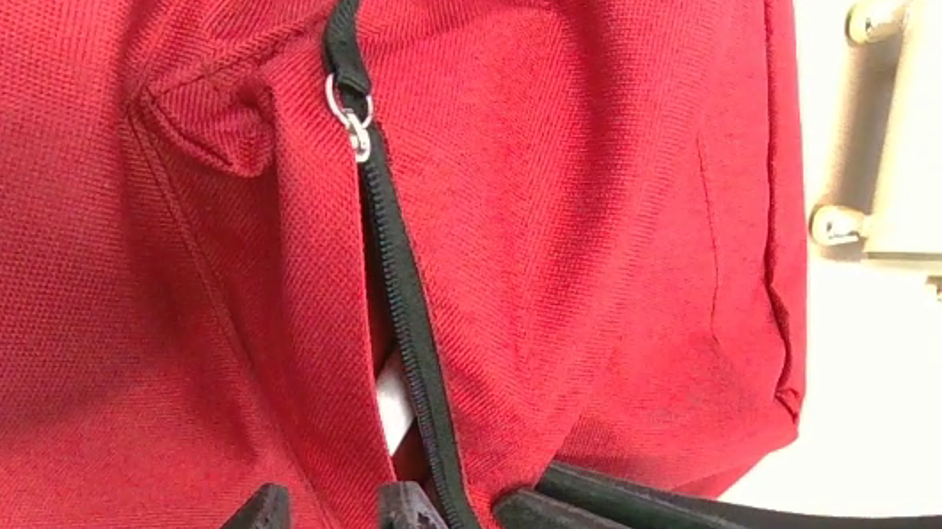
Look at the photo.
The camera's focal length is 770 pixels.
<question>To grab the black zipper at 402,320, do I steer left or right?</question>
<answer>right</answer>
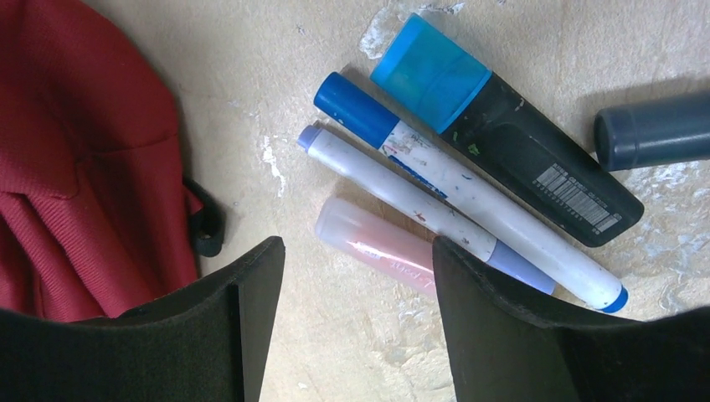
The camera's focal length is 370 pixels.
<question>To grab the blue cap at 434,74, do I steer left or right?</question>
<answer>right</answer>
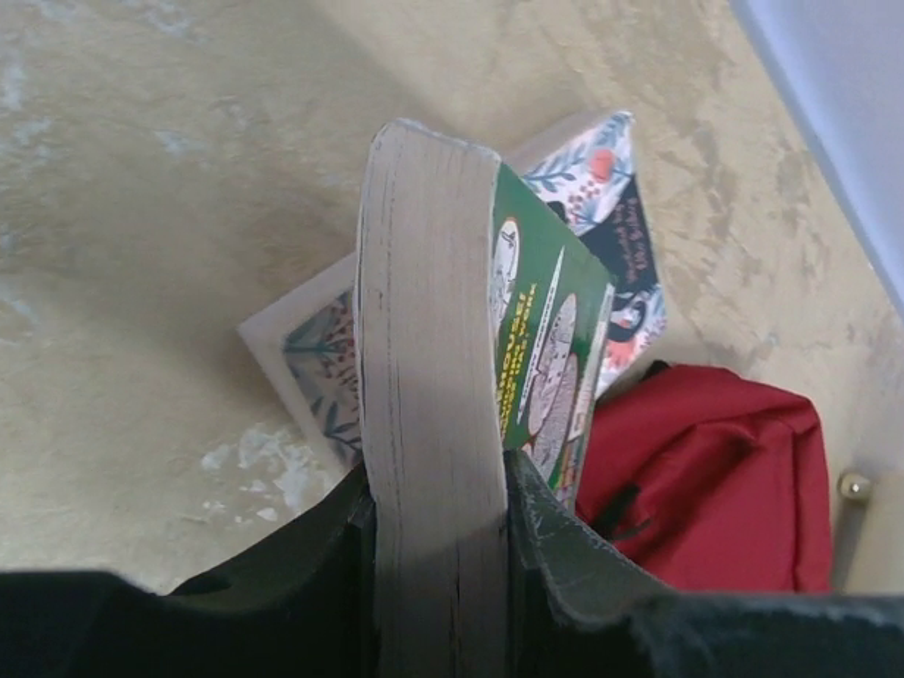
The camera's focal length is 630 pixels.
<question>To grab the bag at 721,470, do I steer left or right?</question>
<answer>right</answer>
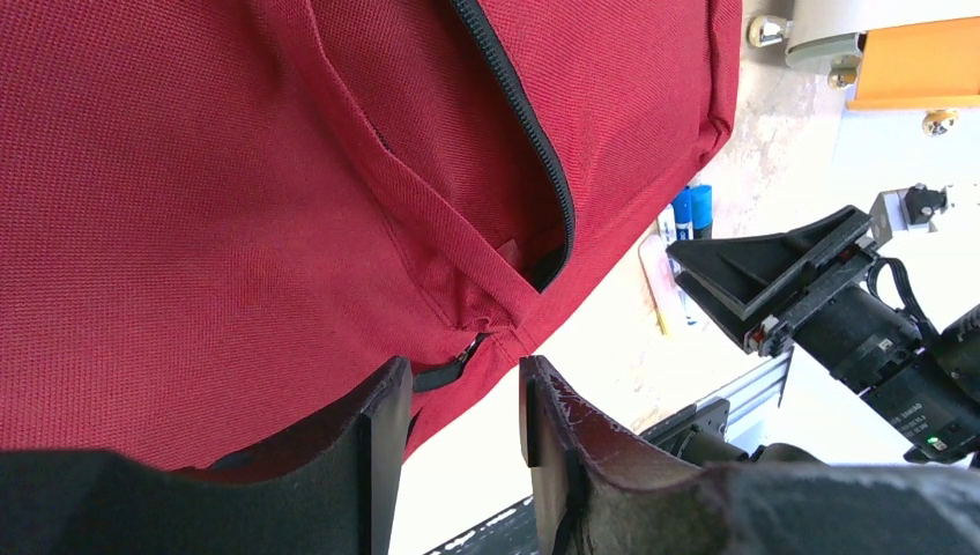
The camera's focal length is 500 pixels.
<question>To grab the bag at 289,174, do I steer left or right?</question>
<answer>left</answer>
